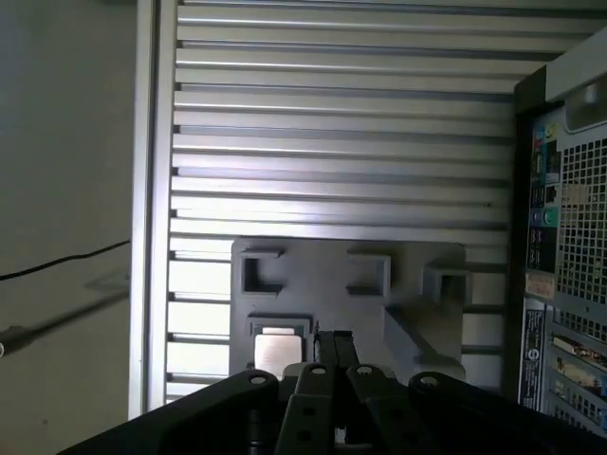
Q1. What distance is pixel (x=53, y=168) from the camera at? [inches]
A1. 47.5 inches.

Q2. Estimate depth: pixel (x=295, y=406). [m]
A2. 0.094 metres.

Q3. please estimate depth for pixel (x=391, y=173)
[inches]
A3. 13.8 inches.

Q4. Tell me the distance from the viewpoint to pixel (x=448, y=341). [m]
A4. 0.351 metres.

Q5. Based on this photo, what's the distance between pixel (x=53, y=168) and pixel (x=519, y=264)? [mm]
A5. 1355 millimetres.

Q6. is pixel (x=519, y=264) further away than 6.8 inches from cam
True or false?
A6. True.

